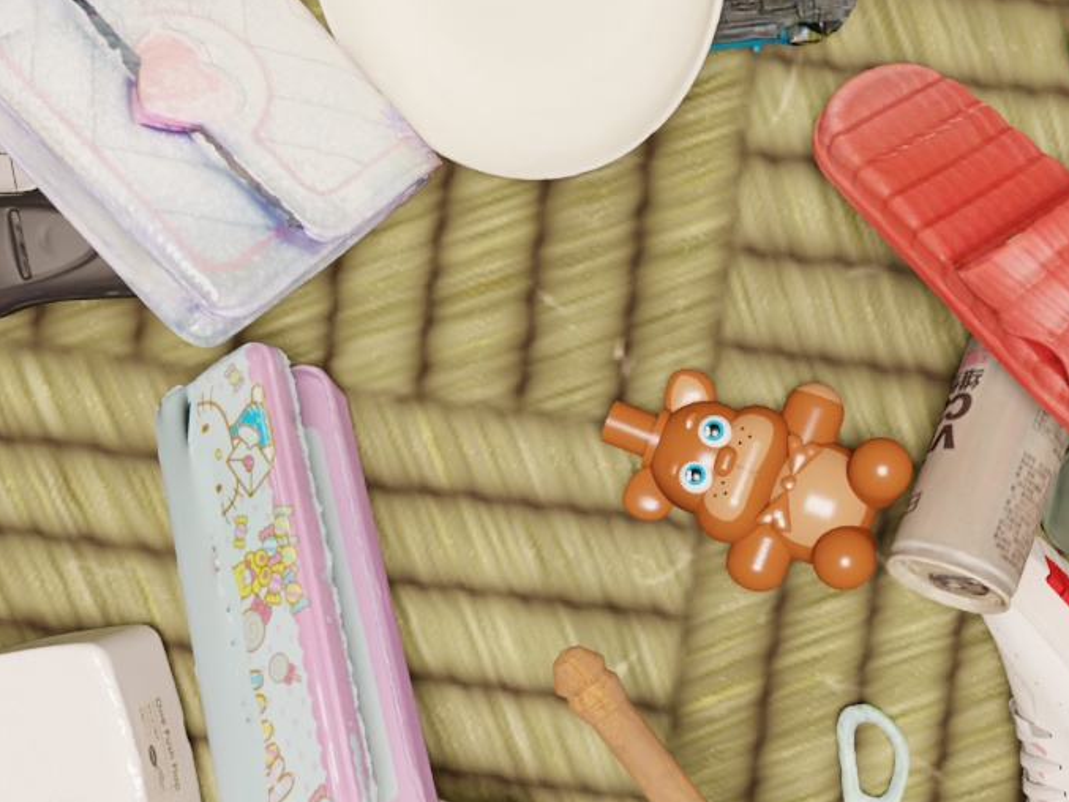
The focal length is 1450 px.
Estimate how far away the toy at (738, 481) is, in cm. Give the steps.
Edge pixels: (628, 481), (912, 481)
Real span: about 12.1 cm
Apparent span = 912 - 628 = 284 px
Depth = focal length * real span / apparent span = 1450 * 12.1 / 284 = 61.8 cm
